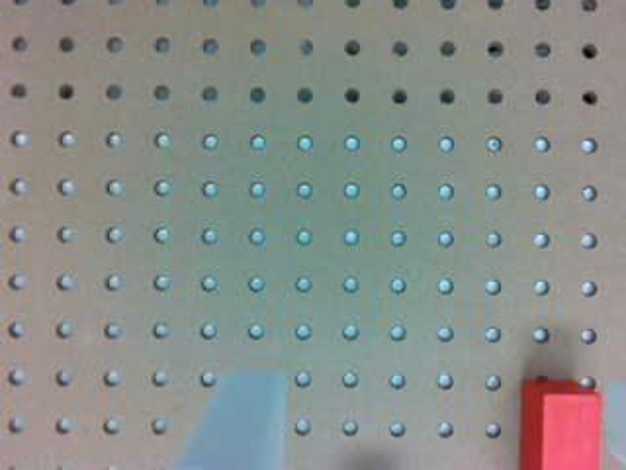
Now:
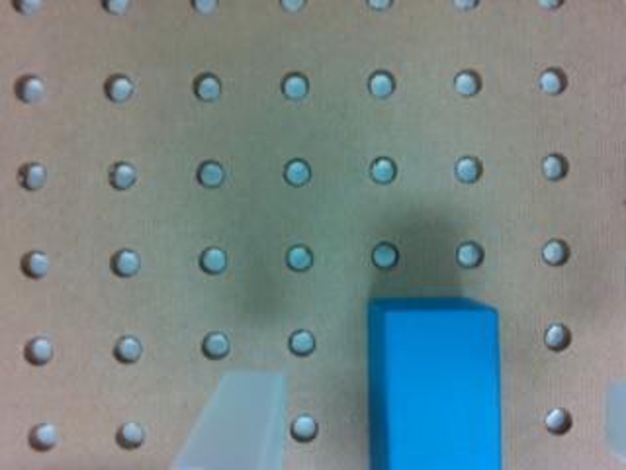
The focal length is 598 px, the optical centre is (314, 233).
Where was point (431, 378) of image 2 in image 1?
out of view
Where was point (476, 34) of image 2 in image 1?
[403, 354]
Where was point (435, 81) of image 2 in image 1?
[379, 379]
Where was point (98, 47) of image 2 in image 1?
[197, 357]
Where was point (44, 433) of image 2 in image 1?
out of view
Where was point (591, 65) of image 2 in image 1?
[467, 374]
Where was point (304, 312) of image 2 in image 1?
out of view
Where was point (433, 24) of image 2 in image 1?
[379, 348]
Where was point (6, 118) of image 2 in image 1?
[146, 394]
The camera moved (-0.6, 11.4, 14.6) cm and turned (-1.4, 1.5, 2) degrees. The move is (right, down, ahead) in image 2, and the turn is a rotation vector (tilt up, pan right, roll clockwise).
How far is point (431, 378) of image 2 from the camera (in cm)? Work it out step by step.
Match in image 1: out of view, so can't triangulate
Depth by eye ≈ 14.9 cm
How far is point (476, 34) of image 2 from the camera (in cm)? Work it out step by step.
Match in image 1: (403, 354)
Lens distortion: small
Without the rotation = (403, 354) rotated by (1.4, -1.5, -2) degrees = (391, 336)
Disparity in y = 336 − 34 = 302 px
Pixels from centre = 336 − 233 = 103 px
Depth = (focal length × move down − pixels from centre × move ahead) ÷ disparity = (598 × 11.4 − 103 × 14.6) ÷ 302 = (6817.2 − 1503.8) ÷ 302 = 5313.4 ÷ 302 = 17.6 cm
